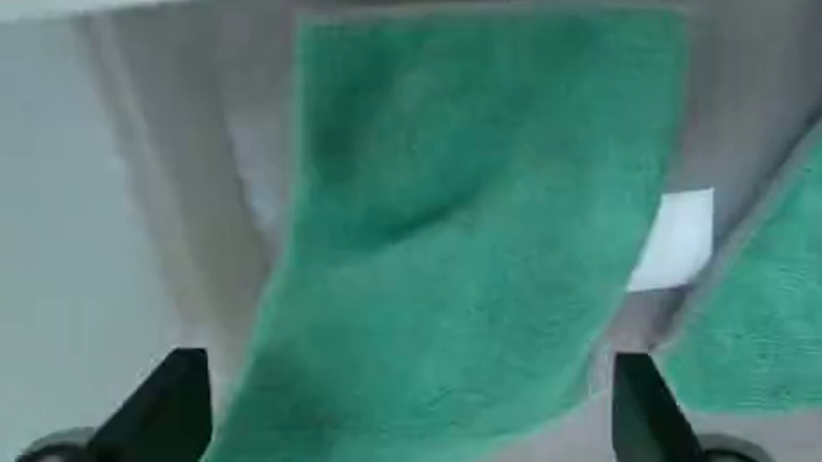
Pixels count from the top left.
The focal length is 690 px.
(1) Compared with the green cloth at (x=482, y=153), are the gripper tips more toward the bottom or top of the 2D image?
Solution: bottom
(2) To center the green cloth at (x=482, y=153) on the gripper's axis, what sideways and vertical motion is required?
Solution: 1.6 cm right, 4.2 cm up
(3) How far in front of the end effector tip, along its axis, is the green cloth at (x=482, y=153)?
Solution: 3.8 cm
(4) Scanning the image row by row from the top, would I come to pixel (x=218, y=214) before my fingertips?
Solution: yes
